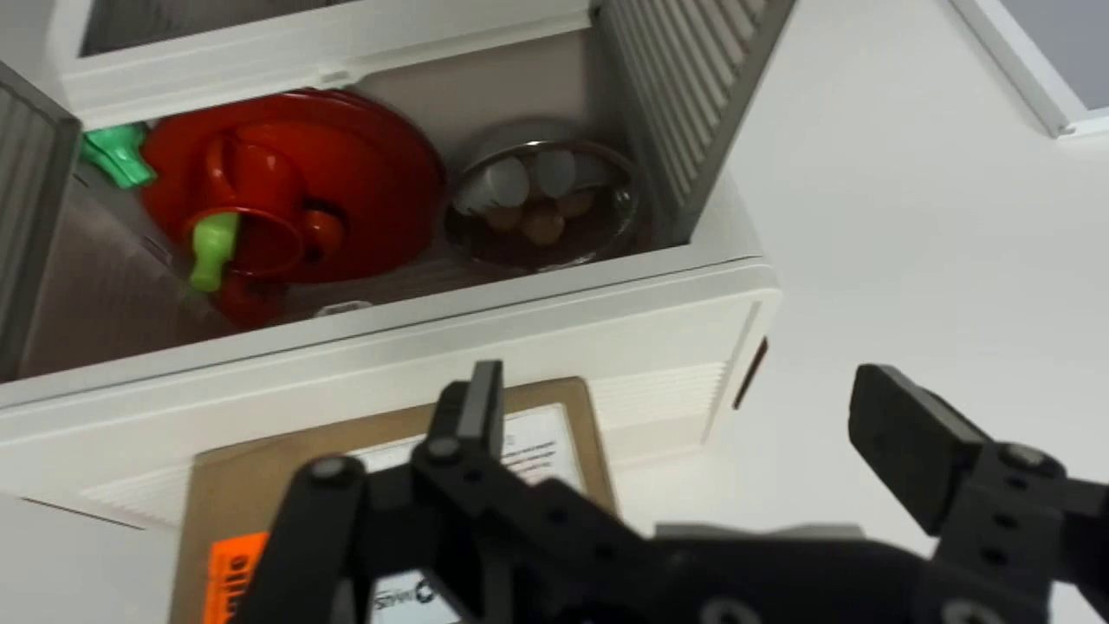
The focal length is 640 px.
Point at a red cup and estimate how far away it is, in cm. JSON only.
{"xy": [264, 186], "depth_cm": 50.9}
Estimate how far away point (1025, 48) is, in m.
0.84
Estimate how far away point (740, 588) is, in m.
0.08
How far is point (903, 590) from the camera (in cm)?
8.5
